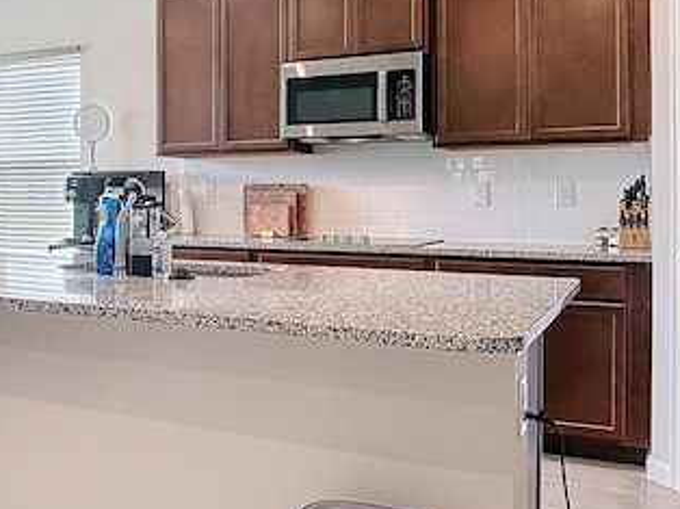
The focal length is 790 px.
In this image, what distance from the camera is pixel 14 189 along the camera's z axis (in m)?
5.55

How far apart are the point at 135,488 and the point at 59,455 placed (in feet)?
0.86

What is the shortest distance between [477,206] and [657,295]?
1156mm

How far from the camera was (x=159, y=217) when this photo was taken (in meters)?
2.48

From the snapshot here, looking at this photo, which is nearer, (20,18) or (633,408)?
(633,408)

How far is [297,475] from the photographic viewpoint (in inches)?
74.1

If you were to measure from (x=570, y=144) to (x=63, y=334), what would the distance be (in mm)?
2634

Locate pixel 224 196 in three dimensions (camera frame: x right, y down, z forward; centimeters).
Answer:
(-74, -37, 496)

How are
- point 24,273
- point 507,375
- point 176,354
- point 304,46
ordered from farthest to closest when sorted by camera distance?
1. point 304,46
2. point 24,273
3. point 176,354
4. point 507,375

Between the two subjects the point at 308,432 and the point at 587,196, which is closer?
the point at 308,432

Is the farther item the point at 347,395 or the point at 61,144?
the point at 61,144

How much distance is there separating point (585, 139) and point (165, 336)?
2.50 metres

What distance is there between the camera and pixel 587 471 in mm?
3621

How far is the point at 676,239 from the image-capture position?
337 cm

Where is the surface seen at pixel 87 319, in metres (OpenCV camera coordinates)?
(-0.68, 0.18, 2.09)

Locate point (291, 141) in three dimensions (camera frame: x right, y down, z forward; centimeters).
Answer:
(-28, -63, 438)

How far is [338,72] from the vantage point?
4078 millimetres

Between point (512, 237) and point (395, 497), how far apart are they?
271cm

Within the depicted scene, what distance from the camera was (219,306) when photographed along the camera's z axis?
5.73 feet

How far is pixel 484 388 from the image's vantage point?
5.57 ft

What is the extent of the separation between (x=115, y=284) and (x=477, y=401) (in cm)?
103

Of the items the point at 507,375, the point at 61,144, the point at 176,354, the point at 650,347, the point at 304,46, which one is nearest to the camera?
the point at 507,375

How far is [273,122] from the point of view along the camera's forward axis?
438 centimetres
